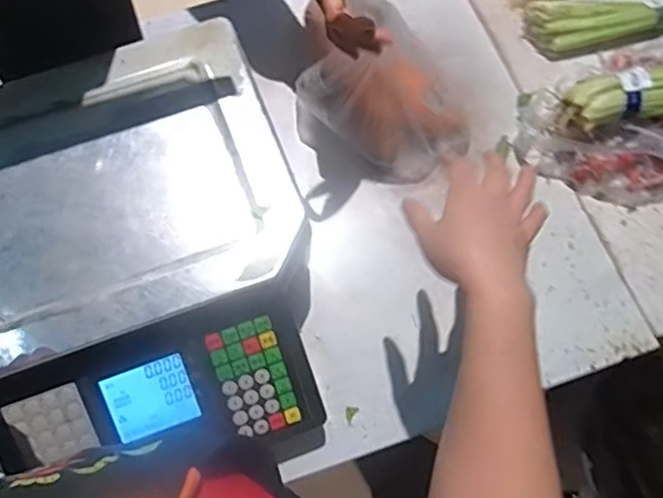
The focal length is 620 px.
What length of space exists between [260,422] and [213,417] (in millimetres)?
49

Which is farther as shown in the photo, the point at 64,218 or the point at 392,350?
the point at 392,350

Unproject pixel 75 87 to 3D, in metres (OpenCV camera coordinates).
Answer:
(-0.259, -0.163, 0.601)

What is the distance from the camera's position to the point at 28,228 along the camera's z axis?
554 millimetres

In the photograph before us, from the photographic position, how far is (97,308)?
0.537 m

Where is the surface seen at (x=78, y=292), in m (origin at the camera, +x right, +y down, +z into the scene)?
(-0.230, 0.039, 0.537)

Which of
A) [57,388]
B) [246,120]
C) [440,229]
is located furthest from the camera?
[246,120]

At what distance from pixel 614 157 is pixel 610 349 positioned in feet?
0.728

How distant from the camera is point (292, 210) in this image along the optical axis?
585mm

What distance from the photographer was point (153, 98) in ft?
2.006

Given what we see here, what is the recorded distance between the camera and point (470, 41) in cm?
85.4

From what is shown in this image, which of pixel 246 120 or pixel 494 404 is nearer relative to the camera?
pixel 494 404

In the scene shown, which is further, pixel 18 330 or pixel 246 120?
pixel 246 120

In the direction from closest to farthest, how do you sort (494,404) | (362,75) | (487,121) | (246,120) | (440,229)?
(494,404), (440,229), (246,120), (362,75), (487,121)

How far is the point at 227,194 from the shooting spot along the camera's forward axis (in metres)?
0.583

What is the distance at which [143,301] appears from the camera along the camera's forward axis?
54.4 cm

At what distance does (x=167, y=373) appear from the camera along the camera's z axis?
1.910 feet

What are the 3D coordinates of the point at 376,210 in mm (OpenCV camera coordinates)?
(53, -47, 760)

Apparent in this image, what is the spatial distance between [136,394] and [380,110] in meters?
0.411

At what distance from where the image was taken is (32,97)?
23.35 inches

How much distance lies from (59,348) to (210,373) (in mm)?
143

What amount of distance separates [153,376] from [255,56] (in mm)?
496

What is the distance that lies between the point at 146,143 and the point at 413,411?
0.403 metres
